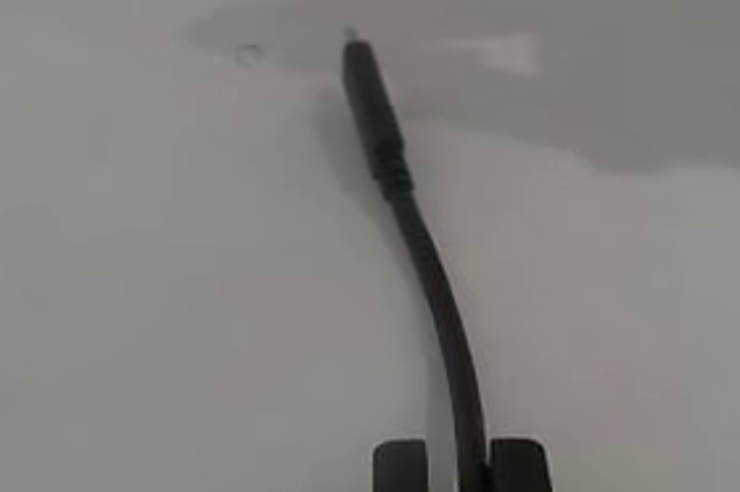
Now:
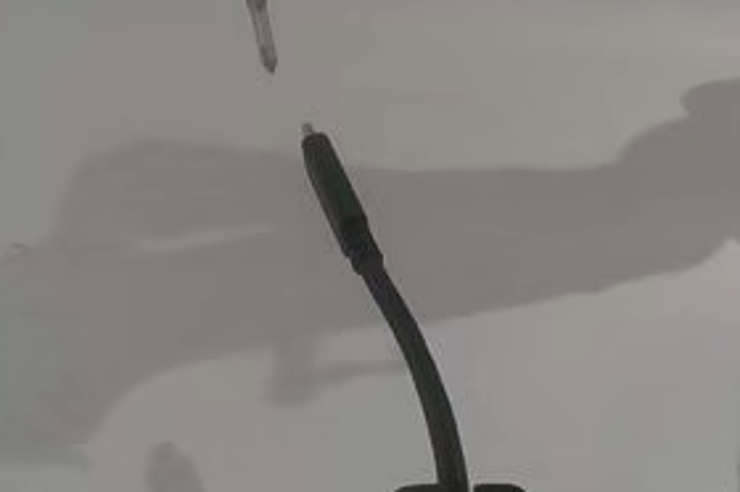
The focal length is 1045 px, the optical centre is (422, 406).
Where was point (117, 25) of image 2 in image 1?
out of view
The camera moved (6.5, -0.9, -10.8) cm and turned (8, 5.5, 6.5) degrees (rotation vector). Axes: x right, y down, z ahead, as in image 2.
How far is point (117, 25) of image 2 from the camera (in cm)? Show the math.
In image 1: out of view, so can't triangulate
Depth by eye ≈ 53.3 cm
